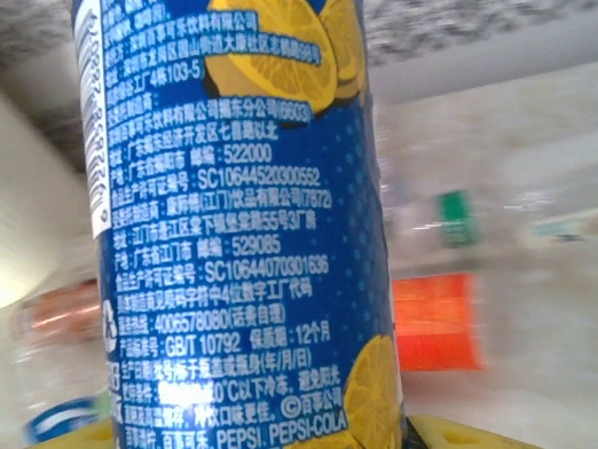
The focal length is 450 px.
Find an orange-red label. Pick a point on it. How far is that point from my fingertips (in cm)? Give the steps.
Where the fingertips would meet: at (285, 436), depth ≈ 9.3 cm
Orange-red label: at (433, 306), depth ≈ 25.0 cm
Ahead = object depth − fingertip depth = 25.0 − 9.3 = 15.7 cm
Right of the fingertips ≈ 8.4 cm
Down from the fingertips ≈ -1.3 cm
Straight-line distance = √(ahead² + right² + down²) = √(15.7² + 8.4² + (-1.3)²) = 17.9 cm
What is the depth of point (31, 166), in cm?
51.1
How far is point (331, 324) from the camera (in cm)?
6.6
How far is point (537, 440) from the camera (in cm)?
24.6
